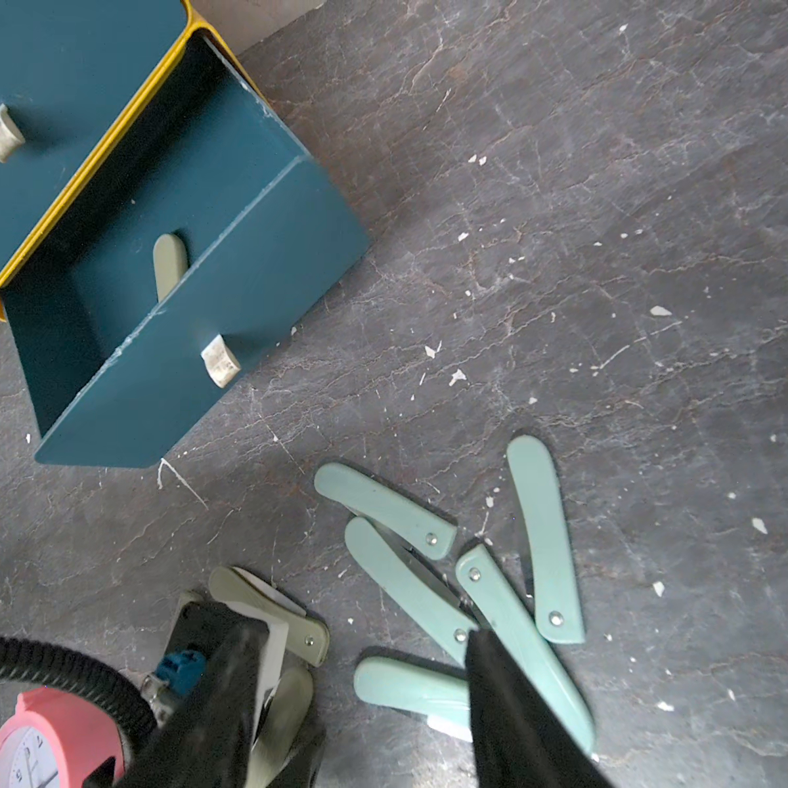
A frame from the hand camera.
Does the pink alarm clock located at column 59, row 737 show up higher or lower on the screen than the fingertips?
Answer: The pink alarm clock located at column 59, row 737 is lower in the image.
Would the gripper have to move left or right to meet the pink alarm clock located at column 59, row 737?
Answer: It's left for the pink alarm clock located at column 59, row 737.
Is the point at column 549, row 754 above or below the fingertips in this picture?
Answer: The point at column 549, row 754 appears below the fingertips in the picture.
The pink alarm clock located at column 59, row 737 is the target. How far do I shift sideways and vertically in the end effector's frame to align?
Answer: In the gripper's frame, pointing the fingers straight at the pink alarm clock located at column 59, row 737 calls for a shift of 8 in left and 10 in down.
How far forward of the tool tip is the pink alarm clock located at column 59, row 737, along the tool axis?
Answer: 4 in.
